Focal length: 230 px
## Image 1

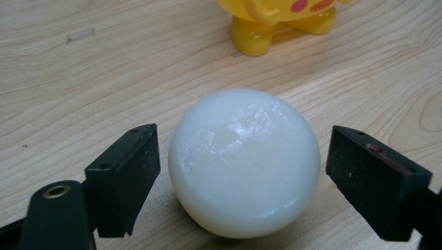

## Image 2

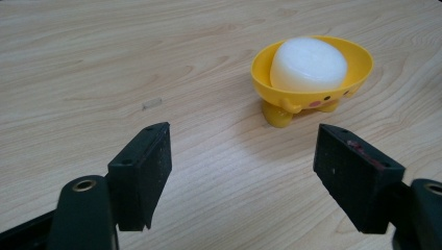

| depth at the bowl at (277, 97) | 19.1 cm |
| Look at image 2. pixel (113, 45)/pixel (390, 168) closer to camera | pixel (390, 168) |
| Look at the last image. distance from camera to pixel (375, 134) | 23.6 cm |
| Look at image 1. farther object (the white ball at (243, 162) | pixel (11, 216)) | pixel (11, 216) |
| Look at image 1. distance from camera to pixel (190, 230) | 11.0 cm |
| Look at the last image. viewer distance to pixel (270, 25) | 34.1 cm |
